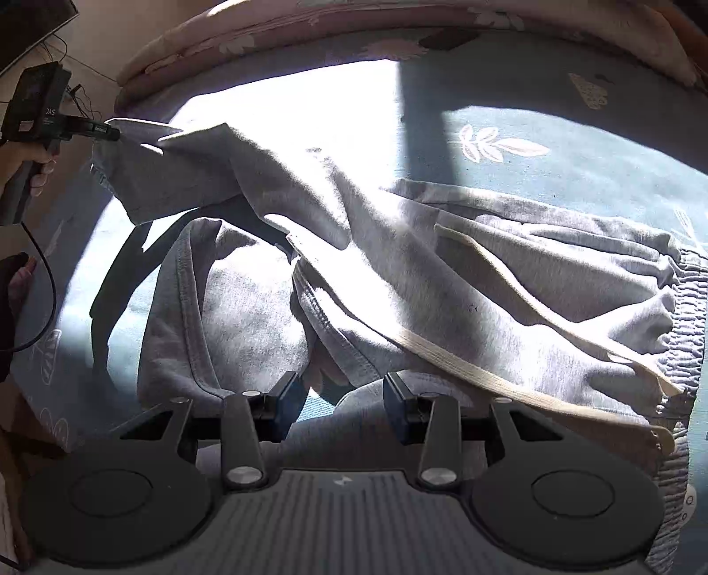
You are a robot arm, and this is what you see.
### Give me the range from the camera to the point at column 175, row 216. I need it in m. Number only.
0.403

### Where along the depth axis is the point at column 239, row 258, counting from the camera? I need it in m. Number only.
0.275

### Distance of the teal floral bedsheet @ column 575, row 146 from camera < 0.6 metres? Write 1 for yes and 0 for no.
1

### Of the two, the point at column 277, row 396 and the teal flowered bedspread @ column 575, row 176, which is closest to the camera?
point at column 277, row 396

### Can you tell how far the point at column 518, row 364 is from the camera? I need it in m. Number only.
0.214

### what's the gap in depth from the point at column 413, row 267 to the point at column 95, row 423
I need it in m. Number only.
0.041

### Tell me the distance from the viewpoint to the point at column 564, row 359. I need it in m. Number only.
0.204

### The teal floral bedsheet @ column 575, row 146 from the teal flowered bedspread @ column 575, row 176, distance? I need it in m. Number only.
0.060

